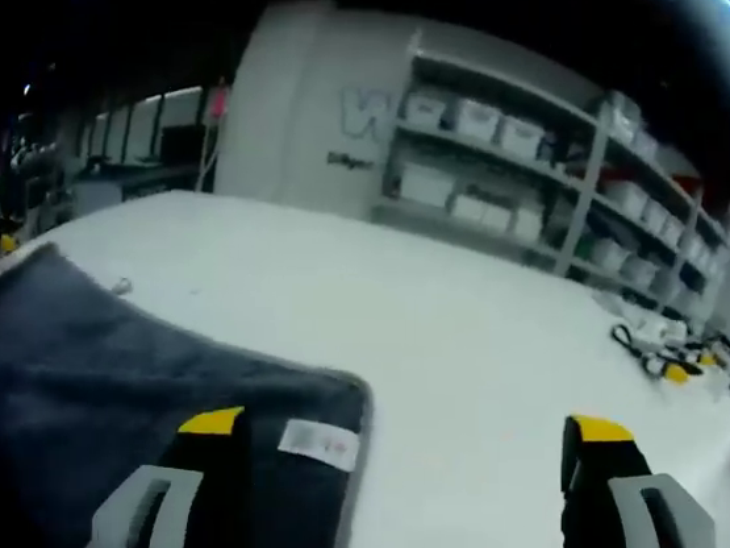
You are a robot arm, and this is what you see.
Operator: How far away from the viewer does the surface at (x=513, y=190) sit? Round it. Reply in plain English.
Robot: The estimated depth of the surface at (x=513, y=190) from the camera is 219 centimeters.
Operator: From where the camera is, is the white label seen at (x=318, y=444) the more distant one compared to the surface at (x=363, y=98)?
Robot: Nope.
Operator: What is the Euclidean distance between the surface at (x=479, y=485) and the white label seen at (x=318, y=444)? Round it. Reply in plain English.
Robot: The distance from the surface at (x=479, y=485) to the white label seen at (x=318, y=444) is 12 centimeters.
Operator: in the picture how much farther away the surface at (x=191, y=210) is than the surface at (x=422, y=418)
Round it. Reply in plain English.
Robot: The extra depth of the surface at (x=191, y=210) over the surface at (x=422, y=418) is 46 centimeters.
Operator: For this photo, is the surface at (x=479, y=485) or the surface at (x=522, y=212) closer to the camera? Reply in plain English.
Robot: Looking at the surface at (x=479, y=485) and the surface at (x=522, y=212), what sits nearer the lens is the surface at (x=479, y=485).
